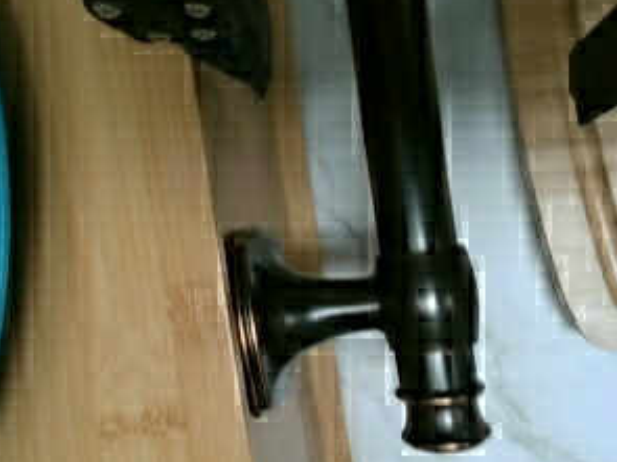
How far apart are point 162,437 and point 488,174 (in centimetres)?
16.5

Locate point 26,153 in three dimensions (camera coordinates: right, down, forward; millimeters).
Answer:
(-67, -18, 150)

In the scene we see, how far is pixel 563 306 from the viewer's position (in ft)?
0.830

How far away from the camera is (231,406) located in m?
0.145

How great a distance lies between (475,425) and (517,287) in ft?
0.306

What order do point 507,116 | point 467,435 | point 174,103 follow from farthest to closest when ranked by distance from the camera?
point 507,116 → point 467,435 → point 174,103

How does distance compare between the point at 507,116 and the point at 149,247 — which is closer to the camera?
the point at 149,247

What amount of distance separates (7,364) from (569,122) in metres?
0.197

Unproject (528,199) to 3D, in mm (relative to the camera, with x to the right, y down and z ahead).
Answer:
(84, -12, 252)

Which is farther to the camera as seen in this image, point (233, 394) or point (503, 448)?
point (503, 448)

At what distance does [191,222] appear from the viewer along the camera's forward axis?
0.144 metres

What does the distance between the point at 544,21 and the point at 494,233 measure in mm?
79

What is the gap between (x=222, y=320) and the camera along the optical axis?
0.144 metres

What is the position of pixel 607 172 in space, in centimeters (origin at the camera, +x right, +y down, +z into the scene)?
(10.5, -2.1, 23.2)

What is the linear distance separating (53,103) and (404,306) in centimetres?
10.2

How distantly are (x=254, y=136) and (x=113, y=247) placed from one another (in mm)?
76

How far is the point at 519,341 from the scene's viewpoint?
25.8 centimetres

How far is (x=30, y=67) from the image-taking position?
14.9 centimetres

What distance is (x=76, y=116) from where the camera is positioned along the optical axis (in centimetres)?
14.8

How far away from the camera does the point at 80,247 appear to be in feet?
0.489

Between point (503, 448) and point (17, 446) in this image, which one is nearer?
point (17, 446)

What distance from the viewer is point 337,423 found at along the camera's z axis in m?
0.260

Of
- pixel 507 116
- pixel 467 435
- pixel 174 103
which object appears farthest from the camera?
pixel 507 116
